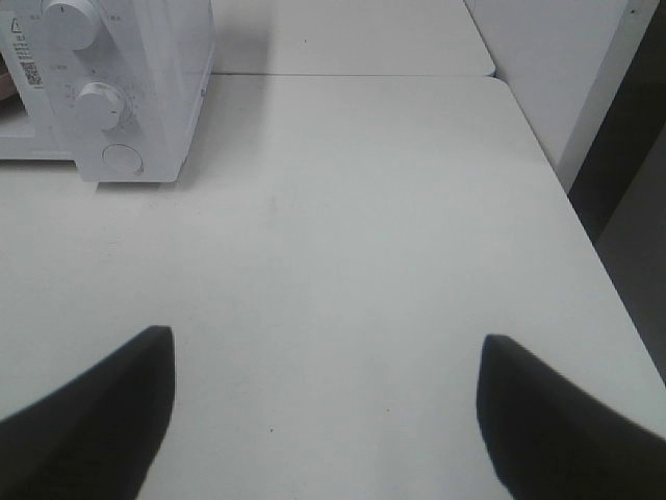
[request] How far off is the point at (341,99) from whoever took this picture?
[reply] 64.9 centimetres
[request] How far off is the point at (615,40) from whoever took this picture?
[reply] 47.8 centimetres
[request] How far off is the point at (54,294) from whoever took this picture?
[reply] 44.1 centimetres
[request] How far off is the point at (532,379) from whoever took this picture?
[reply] 10.1 centimetres
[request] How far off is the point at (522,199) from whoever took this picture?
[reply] 53.6 centimetres
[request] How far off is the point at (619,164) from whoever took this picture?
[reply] 114.0 centimetres
